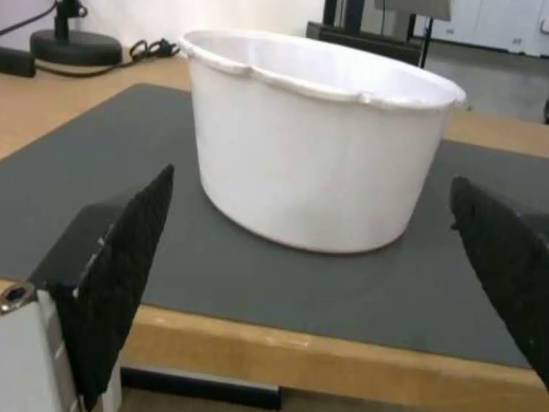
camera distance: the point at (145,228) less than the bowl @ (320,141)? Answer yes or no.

Yes.

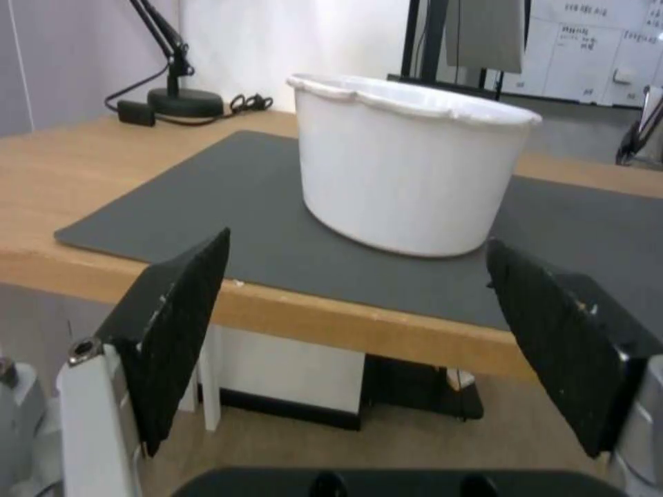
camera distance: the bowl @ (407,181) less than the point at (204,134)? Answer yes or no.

Yes.

